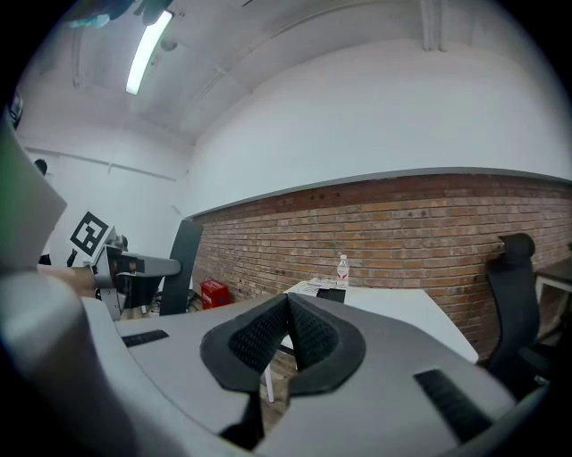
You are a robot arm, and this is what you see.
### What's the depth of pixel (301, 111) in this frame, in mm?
946 mm

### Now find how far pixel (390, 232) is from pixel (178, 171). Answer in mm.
3366 mm

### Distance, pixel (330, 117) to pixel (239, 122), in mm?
1277 mm

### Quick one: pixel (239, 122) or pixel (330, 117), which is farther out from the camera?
pixel (239, 122)

